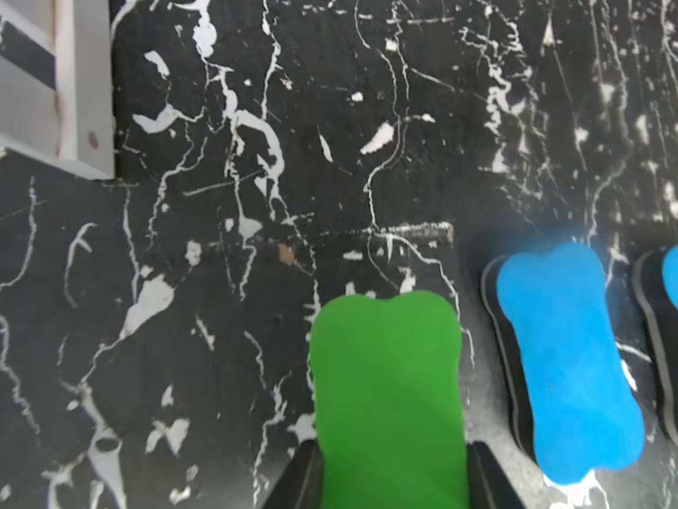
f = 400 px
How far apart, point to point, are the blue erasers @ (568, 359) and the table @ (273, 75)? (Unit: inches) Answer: 5.6
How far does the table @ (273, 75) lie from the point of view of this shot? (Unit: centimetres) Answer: 14.9
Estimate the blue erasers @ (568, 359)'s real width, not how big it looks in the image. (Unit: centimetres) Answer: 3.9
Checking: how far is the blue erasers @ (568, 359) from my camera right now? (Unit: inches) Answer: 5.2
